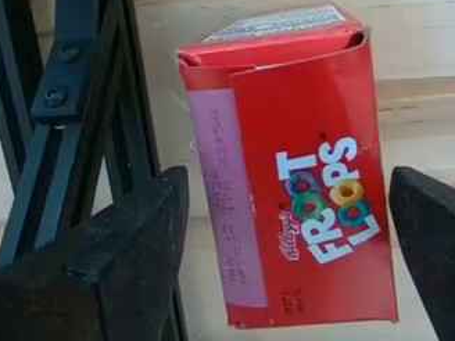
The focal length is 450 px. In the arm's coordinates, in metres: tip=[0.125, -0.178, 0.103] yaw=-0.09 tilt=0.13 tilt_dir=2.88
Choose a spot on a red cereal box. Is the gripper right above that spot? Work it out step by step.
Red cereal box: pixel (296, 186)
Where the gripper would land: (290, 185)
Gap right in the picture ≈ 0.002 m
Gap up in the picture ≈ 0.005 m
Picture right, in the arm's axes = (cos(yaw), sin(yaw)) = (cos(-0.09), sin(-0.09)) = (0.996, -0.090)
Picture up, in the arm's axes = (-sin(yaw), cos(yaw)) = (0.090, 0.996)
Move = gap right × picture right + gap up × picture up = 0.002 × (0.996, -0.090) + 0.005 × (0.090, 0.996) = (0.002, 0.005) m
Target = tip + move = (0.125, -0.178) + (0.002, 0.005) = (0.127, -0.173) m
Distance to move = √(0.002² + 0.005²) = 0.005 m
Lined up (within 0.02 m)? 0.005 < 0.02, so yes
